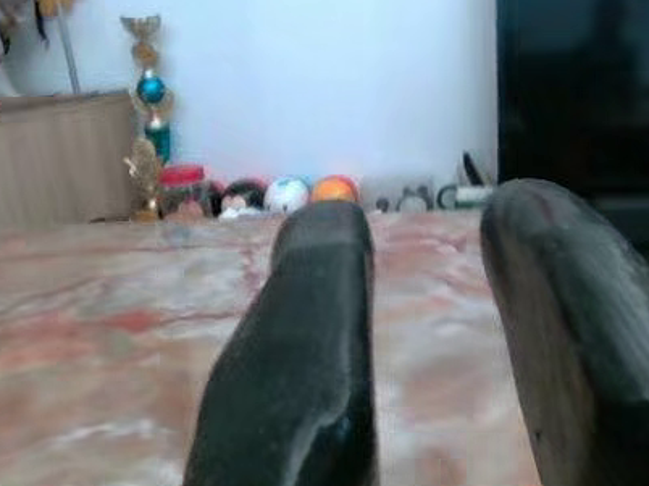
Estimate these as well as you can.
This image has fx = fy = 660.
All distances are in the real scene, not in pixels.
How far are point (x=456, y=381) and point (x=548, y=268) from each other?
I'd say 36.3 cm.

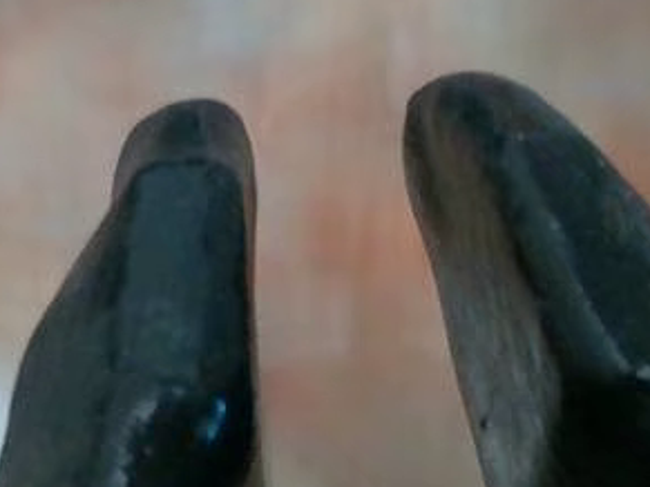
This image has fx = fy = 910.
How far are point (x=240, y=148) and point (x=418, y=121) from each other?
I'd say 1.9 cm.

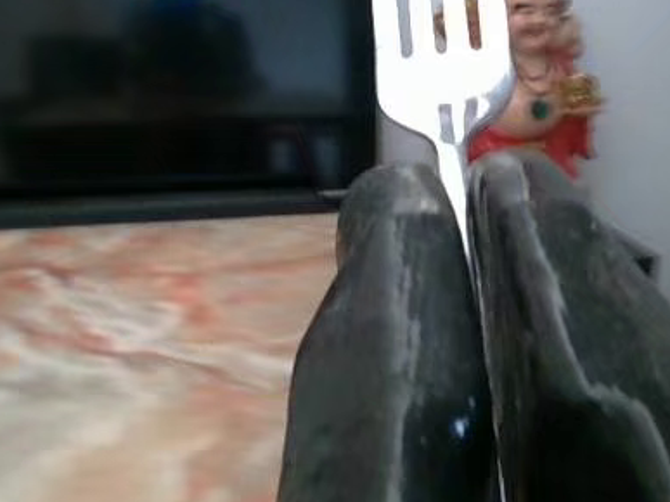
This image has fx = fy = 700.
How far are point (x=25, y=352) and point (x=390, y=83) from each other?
I'd say 51.8 cm.

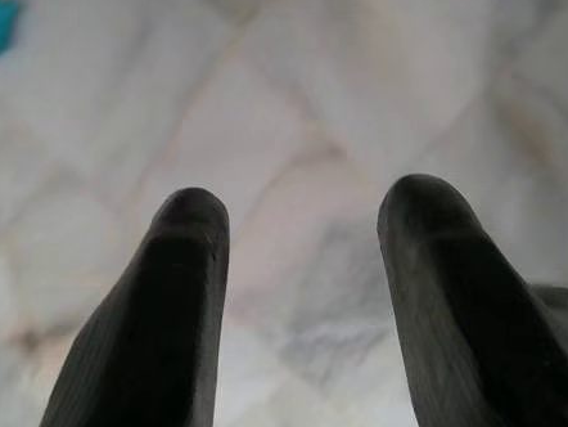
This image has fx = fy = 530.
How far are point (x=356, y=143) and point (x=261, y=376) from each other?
I'd say 32.0 cm.

